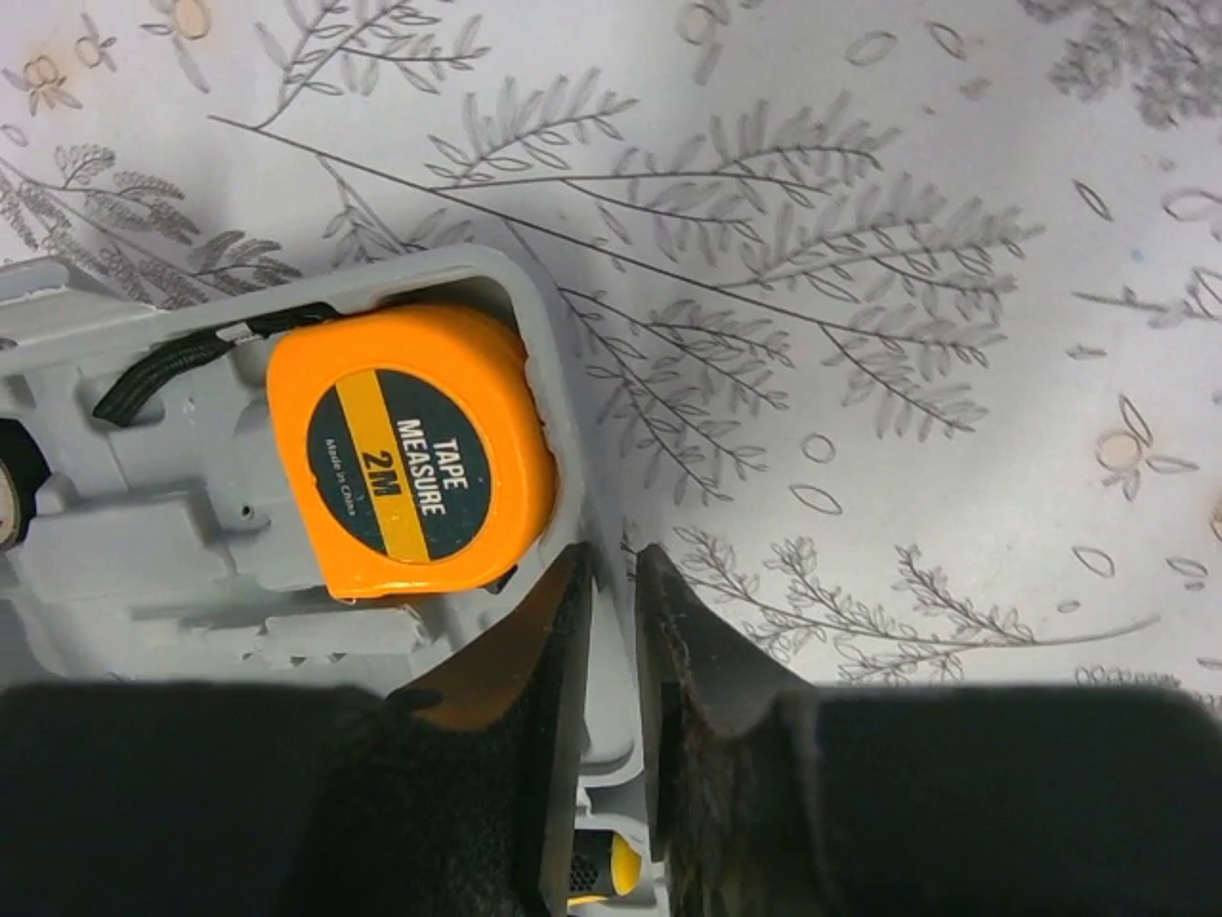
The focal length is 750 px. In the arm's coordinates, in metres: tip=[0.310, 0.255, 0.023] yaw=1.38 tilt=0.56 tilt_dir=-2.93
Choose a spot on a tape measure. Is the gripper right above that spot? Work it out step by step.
Tape measure: pixel (417, 459)
Where the gripper would land: (637, 518)
Gap right in the image ≈ -0.037 m
Gap up in the image ≈ 0.021 m
Image right, in the arm's axes = (cos(yaw), sin(yaw)) = (cos(1.38), sin(1.38)) = (0.190, 0.982)
Image up, in the arm's axes = (-sin(yaw), cos(yaw)) = (-0.982, 0.190)
Move = gap right × image right + gap up × image up = -0.037 × (0.190, 0.982) + 0.021 × (-0.982, 0.190) = (-0.028, -0.032) m
Target = tip + move = (0.310, 0.255) + (-0.028, -0.032) = (0.282, 0.223) m
Distance to move = √((-0.028)² + (-0.032)²) = 0.043 m
Lined up (within 0.02 m)? 0.043 ≥ 0.02, so no
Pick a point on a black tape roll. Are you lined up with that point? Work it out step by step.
Black tape roll: pixel (23, 467)
Where the gripper would land: (637, 518)
Gap right in the image ≈ -0.155 m
Gap up in the image ≈ 0.005 m
Image right, in the arm's axes = (cos(yaw), sin(yaw)) = (cos(1.38), sin(1.38)) = (0.190, 0.982)
Image up, in the arm's axes = (-sin(yaw), cos(yaw)) = (-0.982, 0.190)
Move = gap right × image right + gap up × image up = -0.155 × (0.190, 0.982) + 0.005 × (-0.982, 0.190) = (-0.034, -0.151) m
Target = tip + move = (0.310, 0.255) + (-0.034, -0.151) = (0.276, 0.104) m
Distance to move = √((-0.034)² + (-0.151)²) = 0.155 m
Lined up (within 0.02 m)? 0.155 ≥ 0.02, so no
